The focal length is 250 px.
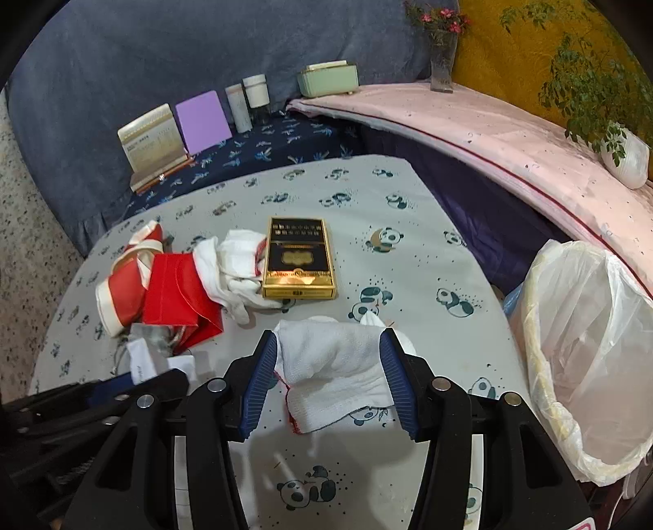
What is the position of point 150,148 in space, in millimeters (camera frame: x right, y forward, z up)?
(-613, 632, 433)

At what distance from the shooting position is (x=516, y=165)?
25.0 centimetres

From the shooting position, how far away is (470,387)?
5.17 inches

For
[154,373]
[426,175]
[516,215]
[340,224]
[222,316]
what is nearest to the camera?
[154,373]

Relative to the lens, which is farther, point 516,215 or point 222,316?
point 516,215

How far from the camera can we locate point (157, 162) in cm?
64.2

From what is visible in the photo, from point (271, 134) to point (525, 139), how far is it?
684 mm

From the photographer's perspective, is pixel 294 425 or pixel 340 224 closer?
pixel 294 425

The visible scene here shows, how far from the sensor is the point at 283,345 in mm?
122

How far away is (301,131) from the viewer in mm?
660

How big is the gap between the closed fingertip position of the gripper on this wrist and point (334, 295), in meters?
0.069

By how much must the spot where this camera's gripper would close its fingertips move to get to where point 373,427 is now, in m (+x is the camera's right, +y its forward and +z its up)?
(0.026, 0.000, -0.055)

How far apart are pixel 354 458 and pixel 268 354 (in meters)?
0.085

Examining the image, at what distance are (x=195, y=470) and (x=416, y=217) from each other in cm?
26.9

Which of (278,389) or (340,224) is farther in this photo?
(340,224)

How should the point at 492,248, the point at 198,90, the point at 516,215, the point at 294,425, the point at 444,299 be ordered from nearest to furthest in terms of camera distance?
the point at 294,425 < the point at 444,299 < the point at 516,215 < the point at 492,248 < the point at 198,90

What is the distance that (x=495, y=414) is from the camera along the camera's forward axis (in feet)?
0.205

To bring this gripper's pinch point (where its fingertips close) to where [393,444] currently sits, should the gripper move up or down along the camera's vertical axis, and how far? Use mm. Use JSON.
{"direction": "down", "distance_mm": 63}

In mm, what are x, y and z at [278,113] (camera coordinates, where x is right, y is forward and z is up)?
(-193, 818, 618)

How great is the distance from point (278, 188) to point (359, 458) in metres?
0.329

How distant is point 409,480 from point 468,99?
0.995 meters

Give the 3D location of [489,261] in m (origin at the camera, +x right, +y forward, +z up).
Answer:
(0.407, 0.547, 0.030)

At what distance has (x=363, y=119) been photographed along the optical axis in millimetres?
491

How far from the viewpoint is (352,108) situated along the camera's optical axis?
516 mm

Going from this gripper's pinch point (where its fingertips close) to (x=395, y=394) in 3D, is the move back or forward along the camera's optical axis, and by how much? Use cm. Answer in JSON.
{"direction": "back", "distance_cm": 4.1}

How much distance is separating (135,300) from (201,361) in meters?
0.106

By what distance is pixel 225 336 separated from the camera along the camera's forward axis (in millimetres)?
189
